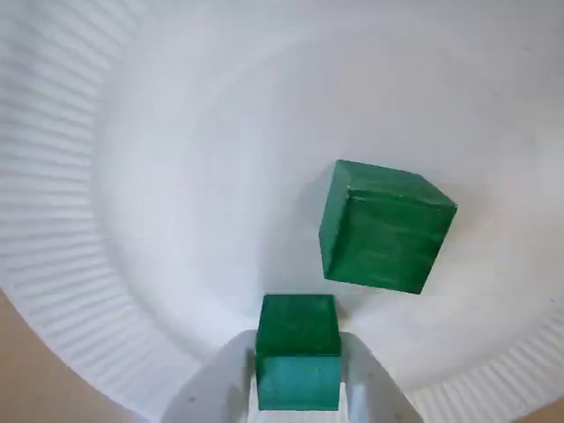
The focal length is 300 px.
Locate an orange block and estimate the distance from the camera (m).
Not in view.
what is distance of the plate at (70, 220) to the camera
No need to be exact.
0.08 metres.
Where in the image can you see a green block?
(298, 339)
